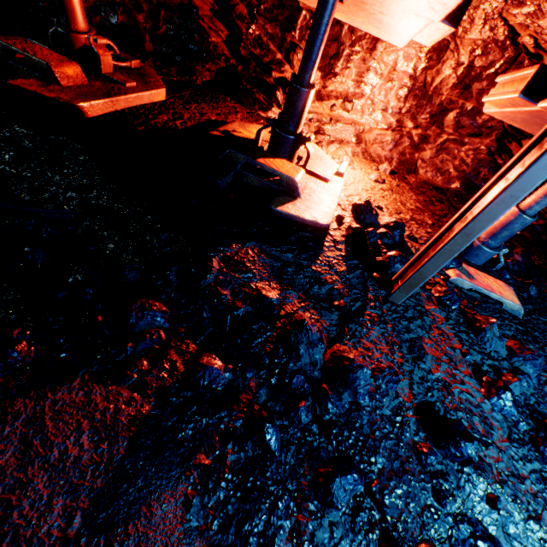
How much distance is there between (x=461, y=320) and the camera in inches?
97.0

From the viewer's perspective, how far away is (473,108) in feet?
13.5

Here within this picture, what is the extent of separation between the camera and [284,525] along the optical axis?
1.22 m

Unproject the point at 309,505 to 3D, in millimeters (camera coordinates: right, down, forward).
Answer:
(173, 1105, 1303)

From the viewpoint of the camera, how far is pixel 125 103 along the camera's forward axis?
3.21 meters

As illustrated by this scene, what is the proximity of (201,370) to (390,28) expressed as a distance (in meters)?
3.23

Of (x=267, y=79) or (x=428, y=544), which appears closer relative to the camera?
(x=428, y=544)

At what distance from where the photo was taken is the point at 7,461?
1087 millimetres

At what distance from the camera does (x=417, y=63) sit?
3830 millimetres

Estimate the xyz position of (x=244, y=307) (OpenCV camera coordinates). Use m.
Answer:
(-0.20, 0.23, 1.86)

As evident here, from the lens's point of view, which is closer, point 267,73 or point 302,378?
point 302,378

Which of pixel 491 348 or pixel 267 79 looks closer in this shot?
pixel 491 348

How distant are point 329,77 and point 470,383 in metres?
4.57

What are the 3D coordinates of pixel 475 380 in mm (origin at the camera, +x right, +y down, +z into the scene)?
(1523, 808, 2061)

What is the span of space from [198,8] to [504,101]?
479 cm

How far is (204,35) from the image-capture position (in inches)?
183

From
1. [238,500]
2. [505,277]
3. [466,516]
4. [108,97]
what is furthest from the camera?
[505,277]

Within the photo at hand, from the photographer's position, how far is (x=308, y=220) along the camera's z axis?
101 inches

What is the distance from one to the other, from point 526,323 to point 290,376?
2716mm

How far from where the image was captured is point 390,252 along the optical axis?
8.65 feet

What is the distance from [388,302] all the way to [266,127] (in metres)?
2.35

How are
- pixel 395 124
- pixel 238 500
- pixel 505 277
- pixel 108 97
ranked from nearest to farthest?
pixel 238 500 → pixel 108 97 → pixel 505 277 → pixel 395 124

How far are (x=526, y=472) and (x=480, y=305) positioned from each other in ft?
4.72
